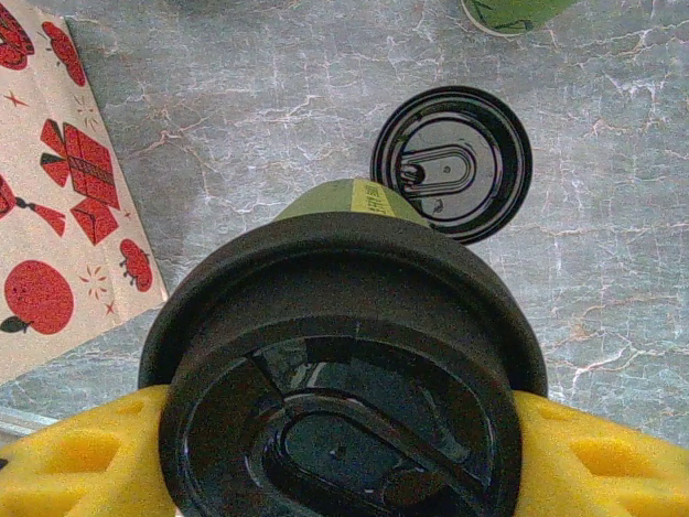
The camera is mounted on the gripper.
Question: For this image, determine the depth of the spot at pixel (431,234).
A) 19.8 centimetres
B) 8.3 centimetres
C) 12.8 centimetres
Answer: B)

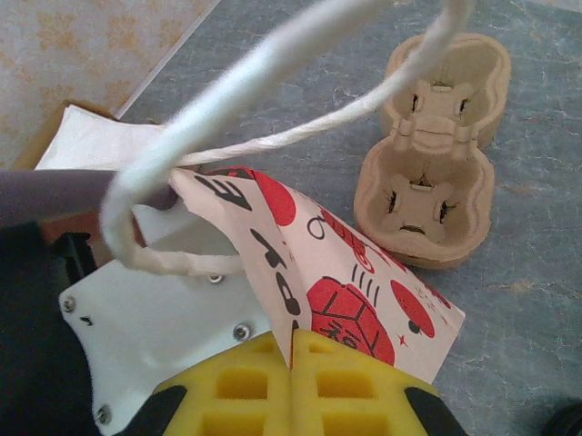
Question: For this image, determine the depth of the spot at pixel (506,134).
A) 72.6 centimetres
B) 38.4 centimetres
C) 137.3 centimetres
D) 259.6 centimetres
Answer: B)

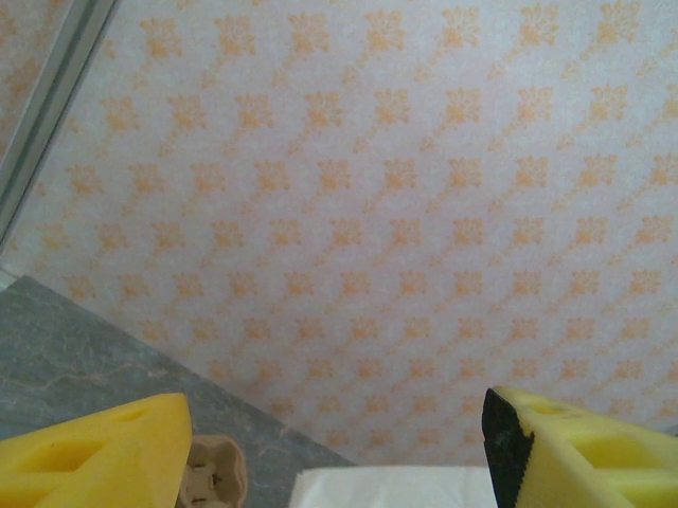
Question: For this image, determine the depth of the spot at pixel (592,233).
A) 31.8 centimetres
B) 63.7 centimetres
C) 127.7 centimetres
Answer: B)

